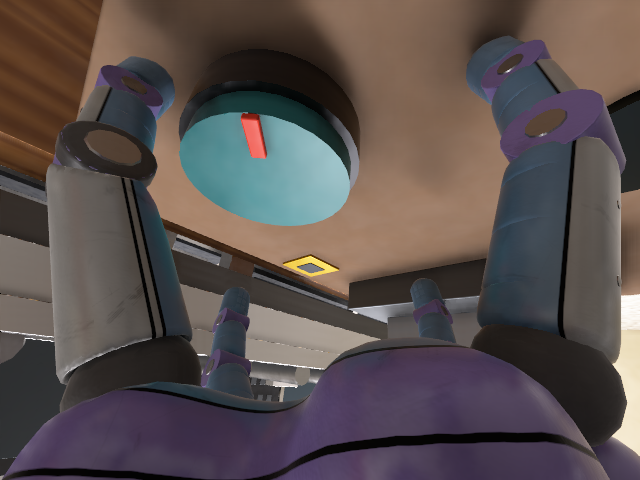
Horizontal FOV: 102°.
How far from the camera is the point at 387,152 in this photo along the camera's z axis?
0.18 meters

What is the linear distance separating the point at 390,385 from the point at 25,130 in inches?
24.59

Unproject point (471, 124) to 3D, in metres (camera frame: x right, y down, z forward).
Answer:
(0.090, -0.068, 0.155)

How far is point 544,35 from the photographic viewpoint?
0.11 metres

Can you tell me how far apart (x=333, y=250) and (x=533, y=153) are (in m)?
0.27

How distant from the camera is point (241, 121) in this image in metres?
0.12

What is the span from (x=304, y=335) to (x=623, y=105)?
0.81m

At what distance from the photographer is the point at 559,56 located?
0.12 metres

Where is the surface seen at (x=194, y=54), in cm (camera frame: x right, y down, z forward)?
(-6.4, -9.5, 13.5)

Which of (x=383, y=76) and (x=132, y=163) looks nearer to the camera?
(x=132, y=163)

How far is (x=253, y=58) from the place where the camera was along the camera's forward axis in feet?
0.41

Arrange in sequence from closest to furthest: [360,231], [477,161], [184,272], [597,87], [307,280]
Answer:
[597,87] < [477,161] < [360,231] < [184,272] < [307,280]

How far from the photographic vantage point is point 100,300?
0.05 metres

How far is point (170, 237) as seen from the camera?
1.66m

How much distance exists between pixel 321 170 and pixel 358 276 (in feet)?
0.95

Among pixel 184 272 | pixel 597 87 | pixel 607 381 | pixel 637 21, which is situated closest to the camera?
pixel 607 381

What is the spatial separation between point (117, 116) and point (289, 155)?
7.3cm

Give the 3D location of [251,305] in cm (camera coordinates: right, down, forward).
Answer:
(-18.6, 17.8, 71.2)

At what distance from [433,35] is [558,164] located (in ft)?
0.31

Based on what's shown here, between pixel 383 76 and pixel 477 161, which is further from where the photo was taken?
pixel 477 161

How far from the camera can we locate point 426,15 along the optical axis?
11.1cm

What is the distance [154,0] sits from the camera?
11.6cm

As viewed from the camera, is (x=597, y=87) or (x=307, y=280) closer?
(x=597, y=87)
